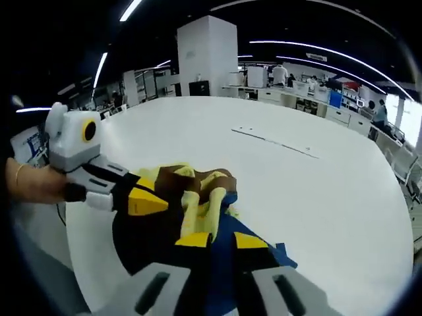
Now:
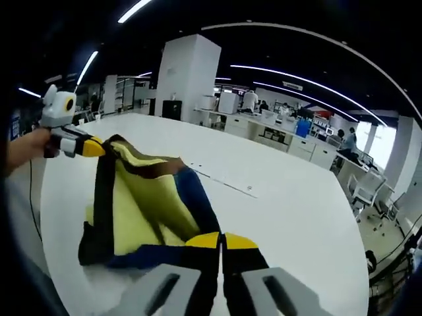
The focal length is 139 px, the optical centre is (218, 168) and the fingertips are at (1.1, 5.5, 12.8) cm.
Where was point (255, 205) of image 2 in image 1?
[316, 164]
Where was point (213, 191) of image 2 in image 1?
[271, 153]
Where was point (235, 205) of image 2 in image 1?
[299, 165]
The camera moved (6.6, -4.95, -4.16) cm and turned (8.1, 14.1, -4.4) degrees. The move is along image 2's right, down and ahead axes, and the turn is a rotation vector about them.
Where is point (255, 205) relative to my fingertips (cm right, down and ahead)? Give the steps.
In image 1: (316, 164)
Lens distortion: too large to triangulate
Depth ~ 36.6 cm
Right of the camera ~ 10.2 cm
Down from the camera ~ 10.2 cm
Offset = (right, down, depth) - fingertips = (10.2, 10.2, 36.6) - (1.1, 5.5, 12.8) = (9.1, 4.7, 23.8) cm
Between the fingers? no
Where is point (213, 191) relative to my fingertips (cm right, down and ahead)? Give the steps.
In image 1: (271, 153)
Lens distortion: too large to triangulate
Depth ~ 39.3 cm
Right of the camera = (x - centre x) * depth / focal length = (213 - 218) * 39.3 / 139 = -1.4 cm
Down from the camera = (y - centre y) * depth / focal length = (191 - 168) * 39.3 / 139 = 6.5 cm
Offset = (right, down, depth) - fingertips = (-1.4, 6.5, 39.3) - (1.1, 5.5, 12.8) = (-2.5, 1.0, 26.5) cm
Between the fingers? no
